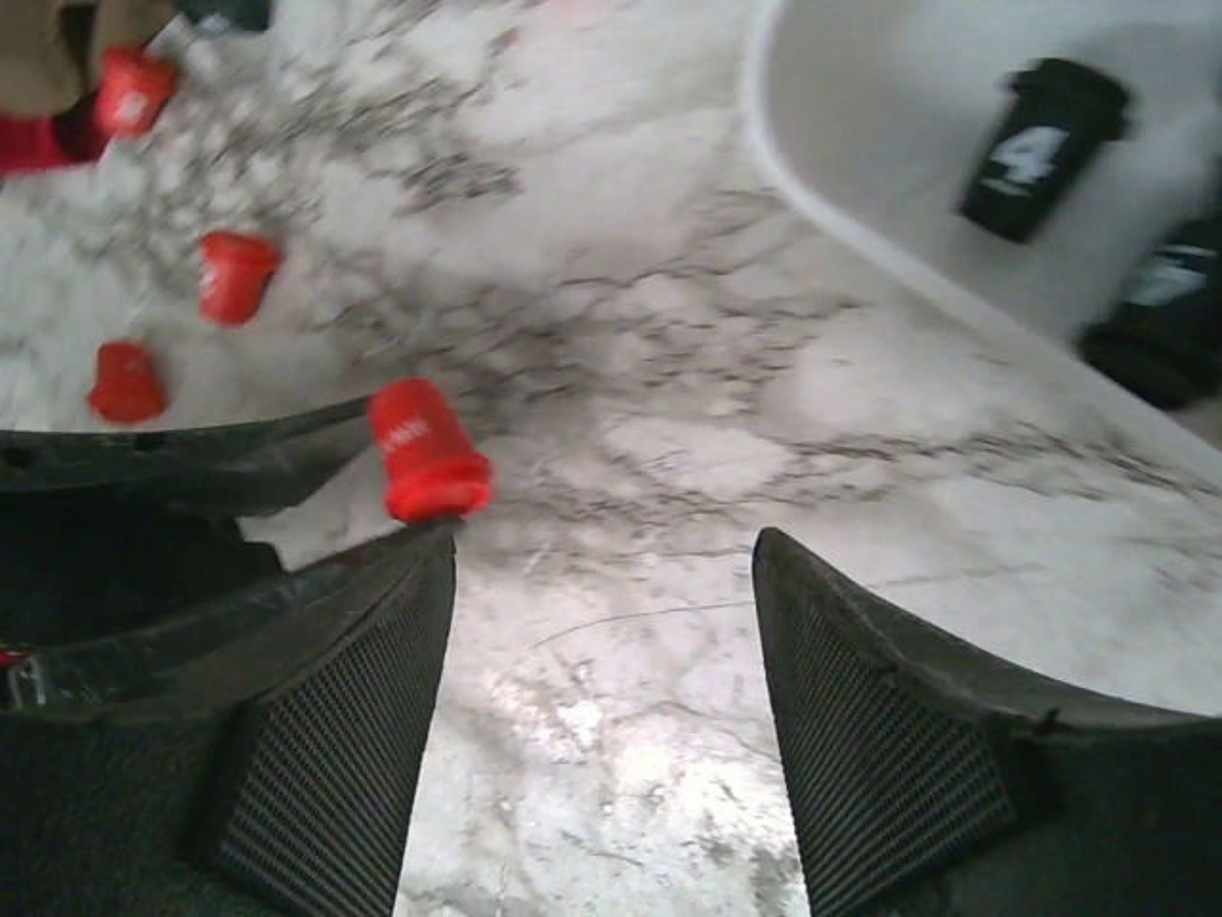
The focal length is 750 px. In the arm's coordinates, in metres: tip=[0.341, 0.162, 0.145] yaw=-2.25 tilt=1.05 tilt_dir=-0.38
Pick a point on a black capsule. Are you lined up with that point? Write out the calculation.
Black capsule: at (1041, 119)
Going straight down, the gripper lands at: (773, 546)
Offset right in the picture ≈ 0.089 m
Offset up in the picture ≈ 0.114 m
Picture right, in the arm's axes = (cos(yaw), sin(yaw)) = (cos(-2.25), sin(-2.25)) = (-0.628, -0.778)
Picture up, in the arm's axes = (-sin(yaw), cos(yaw)) = (0.778, -0.628)
Move = offset right · picture right + offset up · picture up = 0.089 · (-0.628, -0.778) + 0.114 · (0.778, -0.628) = (0.033, -0.141) m
New position = tip + move = (0.341, 0.162) + (0.033, -0.141) = (0.374, 0.021) m
Distance to move = √(0.033² + (-0.141)²) = 0.145 m
Lined up (within 0.02 m)? 0.145 ≥ 0.02, so no
